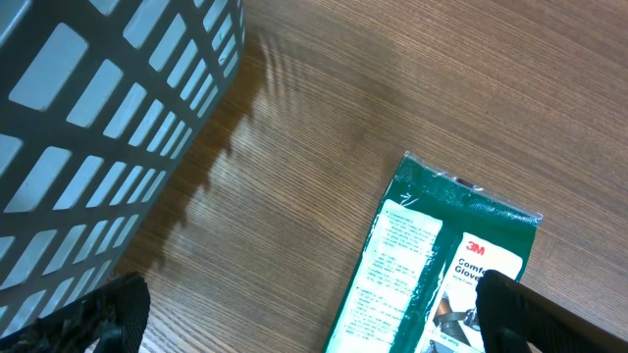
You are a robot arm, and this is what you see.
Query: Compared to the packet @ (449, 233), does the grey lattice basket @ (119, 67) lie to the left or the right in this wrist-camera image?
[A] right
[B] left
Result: [B] left
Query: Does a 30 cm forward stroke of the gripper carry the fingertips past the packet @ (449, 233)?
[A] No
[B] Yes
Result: [B] Yes
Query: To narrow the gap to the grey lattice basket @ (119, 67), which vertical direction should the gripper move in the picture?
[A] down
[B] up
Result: [B] up
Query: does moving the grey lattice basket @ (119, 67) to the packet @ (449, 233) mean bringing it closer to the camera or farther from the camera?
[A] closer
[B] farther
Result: [B] farther
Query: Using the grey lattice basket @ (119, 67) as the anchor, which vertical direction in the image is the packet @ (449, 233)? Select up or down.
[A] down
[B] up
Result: [A] down
